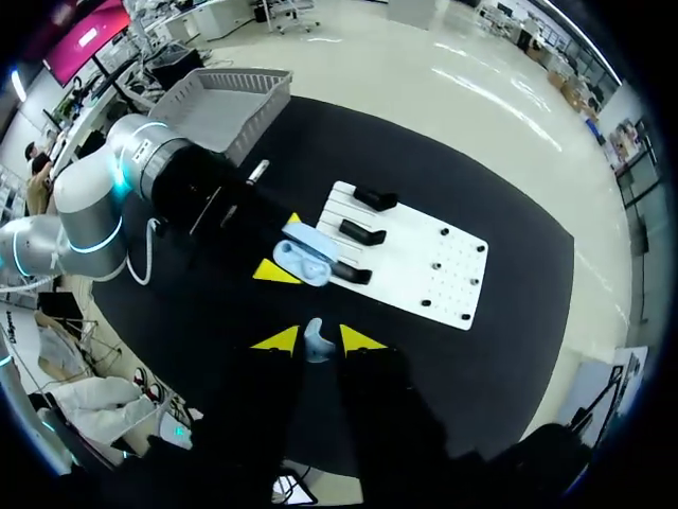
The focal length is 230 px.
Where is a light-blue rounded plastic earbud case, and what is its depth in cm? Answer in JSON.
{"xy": [301, 260], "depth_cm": 17.6}
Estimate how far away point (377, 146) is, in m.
0.384
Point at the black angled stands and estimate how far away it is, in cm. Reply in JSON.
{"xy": [374, 198], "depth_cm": 32.6}
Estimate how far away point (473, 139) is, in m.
0.468
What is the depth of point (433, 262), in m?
0.325
